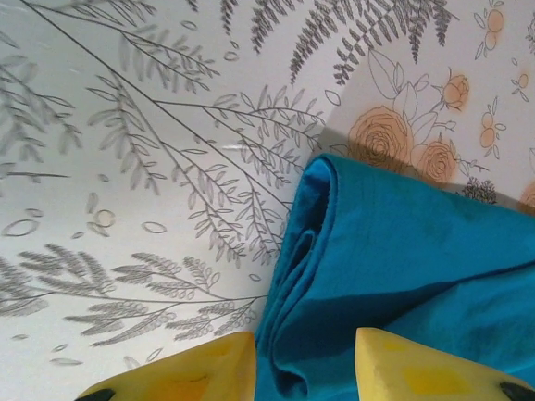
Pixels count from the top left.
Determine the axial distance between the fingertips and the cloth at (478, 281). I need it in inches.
3.8
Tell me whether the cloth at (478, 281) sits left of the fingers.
No.
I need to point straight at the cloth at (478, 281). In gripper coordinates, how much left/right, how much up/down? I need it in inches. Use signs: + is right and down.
(3.9, 1.9)
